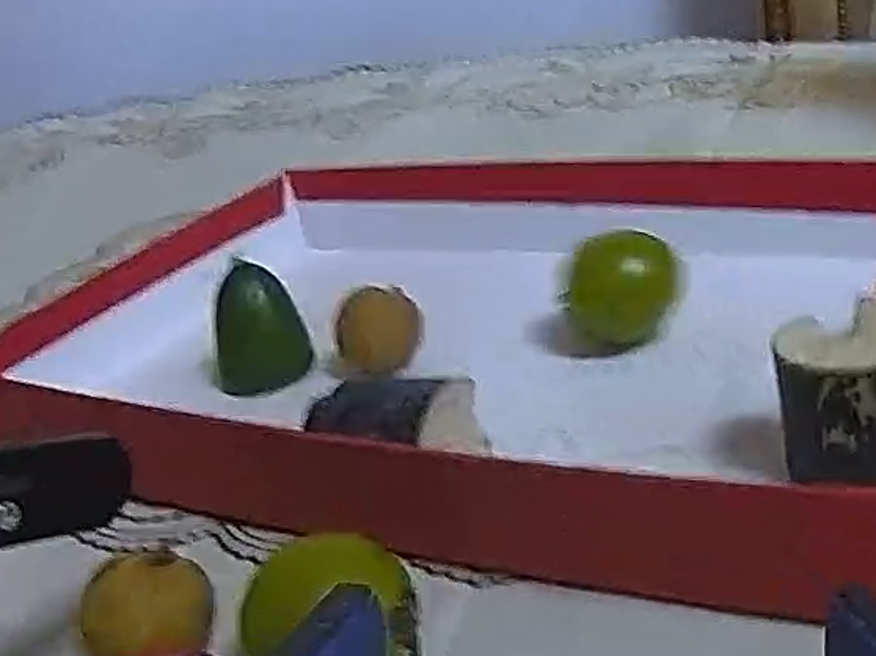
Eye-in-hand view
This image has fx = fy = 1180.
(1) Suppose the photo is turned upside down. Does the round green fruit at pixel (620,286) end up nearer the bottom than the yellow-brown fruit at pixel (148,611)?
A: no
B: yes
Solution: B: yes
(2) If this image were a map with north pointing down, which of the round green fruit at pixel (620,286) or the yellow-brown fruit at pixel (148,611) would lie further north?
A: the yellow-brown fruit
B: the round green fruit
Solution: A: the yellow-brown fruit
(3) If someone looks at a mirrored copy of this photo, which side, left or right, should they search for the yellow-brown fruit at pixel (148,611)?
A: left
B: right
Solution: B: right
(4) For someone standing behind the camera and facing the same way, is the yellow-brown fruit at pixel (148,611) to their right or left of the round green fruit at pixel (620,286)?
A: right
B: left
Solution: B: left
(5) Suppose a depth sensor read the yellow-brown fruit at pixel (148,611) as exactly as far away as the round green fruit at pixel (620,286), and the reading for the round green fruit at pixel (620,286) was accurate. Was the reading for the yellow-brown fruit at pixel (148,611) too high or too low?
A: too high
B: too low
Solution: A: too high
